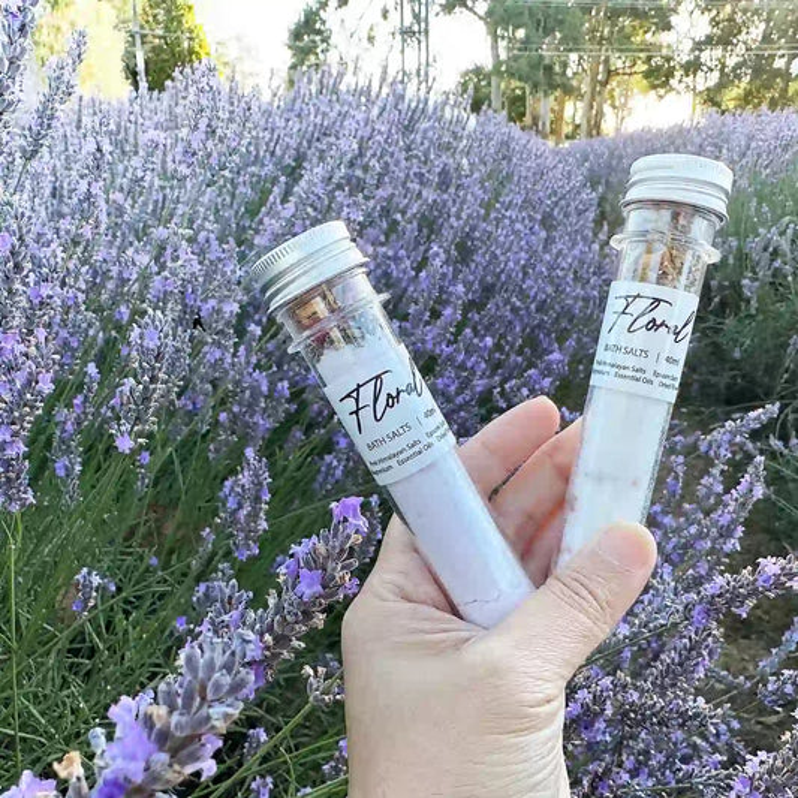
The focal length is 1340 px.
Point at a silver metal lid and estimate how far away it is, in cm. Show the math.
Position in the image: (304, 262)
Edge pixels: (255, 288), (351, 240)
Apparent size = sqrt((351 - 255)^2 + (288 - 240)^2) = 107 px
Actual size: about 3.1 cm
Distance = focal length * actual size / apparent size = 1340 * 3.1 / 107 = 38.8 cm
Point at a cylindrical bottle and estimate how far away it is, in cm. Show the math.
Position in the image: (644, 337)
Edge pixels: (563, 562), (689, 157)
Apparent size = sqrt((689 - 563)^2 + (562 - 157)^2) = 424 px
Actual size: about 12.7 cm
Distance = focal length * actual size / apparent size = 1340 * 12.7 / 424 = 40.1 cm
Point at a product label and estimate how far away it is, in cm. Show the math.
Position in the image: (390, 415)
Edge pixels: (363, 363), (419, 467)
Apparent size = sqrt((419 - 363)^2 + (467 - 363)^2) = 118 px
Actual size: about 3.5 cm
Distance = focal length * actual size / apparent size = 1340 * 3.5 / 118 = 39.7 cm
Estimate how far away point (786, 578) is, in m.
0.45
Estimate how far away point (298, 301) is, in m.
0.39
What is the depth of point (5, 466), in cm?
44.0
